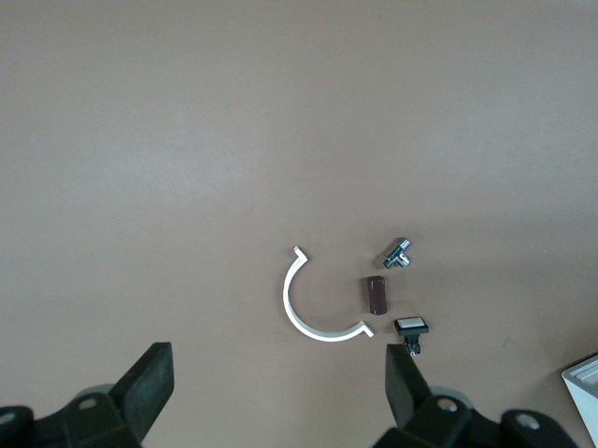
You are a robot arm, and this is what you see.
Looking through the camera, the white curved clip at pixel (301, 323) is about 62.7 cm away.
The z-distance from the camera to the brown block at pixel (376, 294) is 60.9 cm.
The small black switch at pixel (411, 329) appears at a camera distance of 60.8 cm.
